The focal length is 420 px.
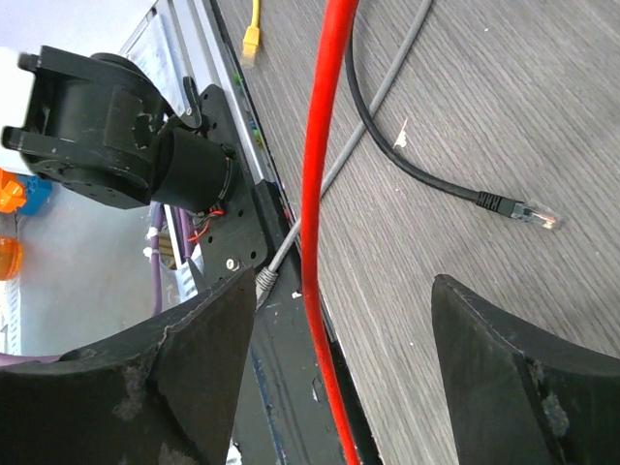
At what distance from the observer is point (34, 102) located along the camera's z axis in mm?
256

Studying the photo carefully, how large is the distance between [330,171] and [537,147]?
13.6cm

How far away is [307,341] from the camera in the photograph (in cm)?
28.6

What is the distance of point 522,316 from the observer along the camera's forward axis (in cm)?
20.3

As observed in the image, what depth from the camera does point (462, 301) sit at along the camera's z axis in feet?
0.351

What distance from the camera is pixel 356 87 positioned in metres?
0.290

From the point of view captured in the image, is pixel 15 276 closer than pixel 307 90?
No

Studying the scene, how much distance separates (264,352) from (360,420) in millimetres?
90

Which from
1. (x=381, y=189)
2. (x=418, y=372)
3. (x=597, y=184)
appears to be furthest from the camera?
(x=381, y=189)

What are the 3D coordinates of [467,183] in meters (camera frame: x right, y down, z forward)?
(0.092, -0.028, 0.236)

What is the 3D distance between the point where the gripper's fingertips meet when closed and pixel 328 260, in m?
0.141

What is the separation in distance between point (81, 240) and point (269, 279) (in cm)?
34.1

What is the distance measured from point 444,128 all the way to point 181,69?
332 mm

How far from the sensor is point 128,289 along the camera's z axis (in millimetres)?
448

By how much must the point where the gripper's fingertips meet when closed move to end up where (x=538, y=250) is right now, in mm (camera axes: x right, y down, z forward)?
(107, -8, 55)

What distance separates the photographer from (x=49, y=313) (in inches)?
21.99

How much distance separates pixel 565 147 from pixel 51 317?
23.26 inches

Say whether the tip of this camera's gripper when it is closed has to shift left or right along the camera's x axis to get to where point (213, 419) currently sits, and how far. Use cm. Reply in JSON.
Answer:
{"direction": "left", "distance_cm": 3.5}

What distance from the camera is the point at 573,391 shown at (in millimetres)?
51

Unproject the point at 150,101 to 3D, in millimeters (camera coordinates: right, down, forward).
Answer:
(-105, -87, 287)

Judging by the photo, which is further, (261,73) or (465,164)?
(261,73)

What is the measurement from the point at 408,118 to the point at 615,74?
0.116 meters

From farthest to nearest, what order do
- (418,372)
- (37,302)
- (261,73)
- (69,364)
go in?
(37,302)
(261,73)
(418,372)
(69,364)

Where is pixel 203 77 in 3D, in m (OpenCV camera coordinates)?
(-0.107, -0.158, 0.436)

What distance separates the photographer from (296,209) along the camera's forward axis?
12.57 inches

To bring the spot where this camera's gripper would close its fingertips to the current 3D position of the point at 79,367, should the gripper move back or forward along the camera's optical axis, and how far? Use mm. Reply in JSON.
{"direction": "back", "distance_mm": 81}

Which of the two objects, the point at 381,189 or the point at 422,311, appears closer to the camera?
the point at 422,311
